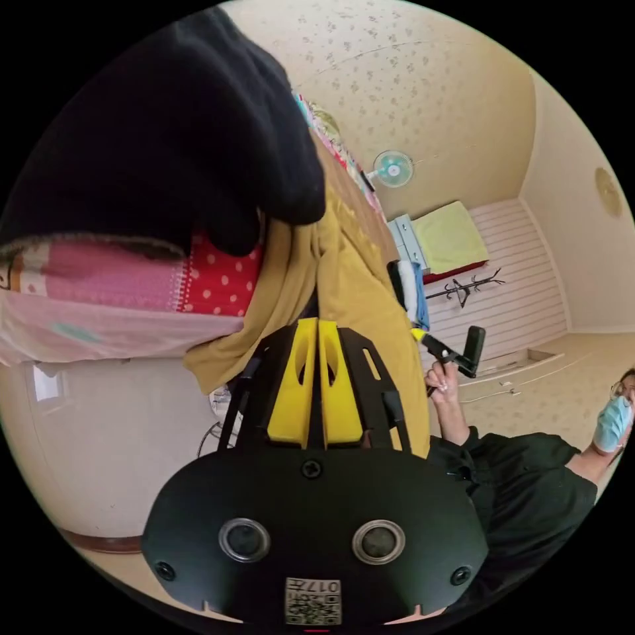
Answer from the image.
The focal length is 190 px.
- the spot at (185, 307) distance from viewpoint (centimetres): 14.7
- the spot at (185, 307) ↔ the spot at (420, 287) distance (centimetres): 107.7
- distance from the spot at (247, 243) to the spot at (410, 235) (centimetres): 291.2
